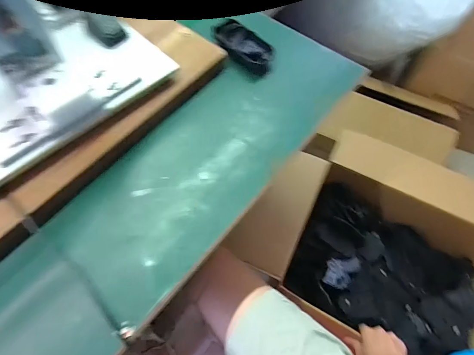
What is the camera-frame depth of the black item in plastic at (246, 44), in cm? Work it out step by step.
Opposite edges: (214, 26), (270, 69)
True size across the view ≈ 11.7 cm
Size in the image = √((270 - 214)² + (69 - 26)²) = 71 px
Focal length ≈ 320 px
Distance from the camera = focal length × true size / size in the image = 320 × 11.7 / 71 = 52.7 cm
